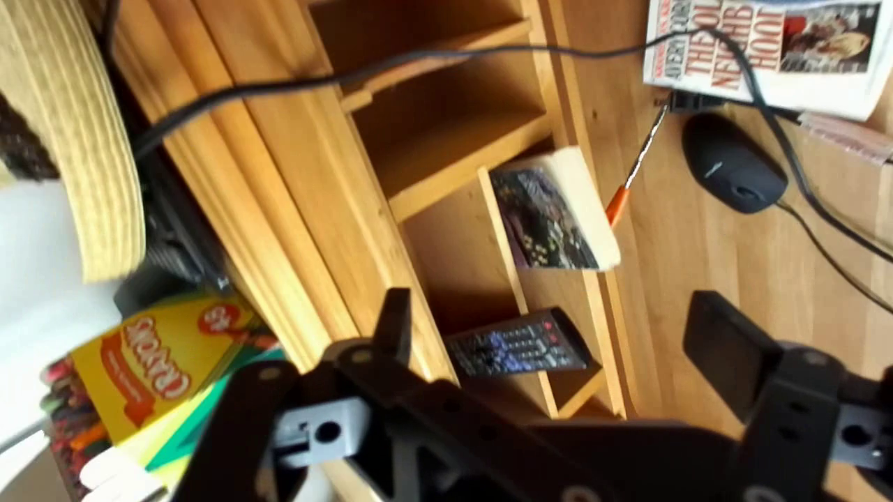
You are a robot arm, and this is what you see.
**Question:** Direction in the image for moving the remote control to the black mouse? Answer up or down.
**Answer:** up

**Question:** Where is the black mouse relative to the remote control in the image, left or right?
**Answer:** right

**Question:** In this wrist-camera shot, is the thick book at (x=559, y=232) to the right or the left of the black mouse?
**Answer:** left

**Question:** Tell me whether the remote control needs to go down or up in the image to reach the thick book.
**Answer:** up

